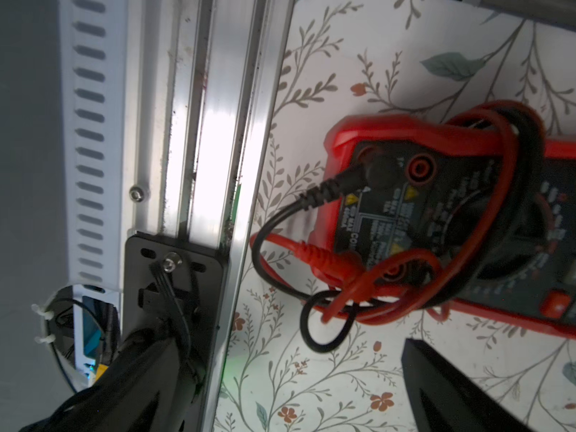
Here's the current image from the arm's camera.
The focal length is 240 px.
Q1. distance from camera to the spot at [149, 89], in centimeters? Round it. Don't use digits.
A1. fourteen centimetres

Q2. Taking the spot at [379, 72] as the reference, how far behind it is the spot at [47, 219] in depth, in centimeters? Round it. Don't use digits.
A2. four centimetres

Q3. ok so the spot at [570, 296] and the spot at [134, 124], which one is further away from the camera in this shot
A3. the spot at [134, 124]

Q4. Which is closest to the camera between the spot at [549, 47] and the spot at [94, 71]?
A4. the spot at [549, 47]

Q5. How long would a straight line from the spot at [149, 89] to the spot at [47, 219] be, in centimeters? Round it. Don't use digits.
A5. twelve centimetres

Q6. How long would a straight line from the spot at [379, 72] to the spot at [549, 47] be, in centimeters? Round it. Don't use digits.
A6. eight centimetres

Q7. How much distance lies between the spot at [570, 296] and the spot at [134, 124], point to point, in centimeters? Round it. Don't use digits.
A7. twenty-three centimetres

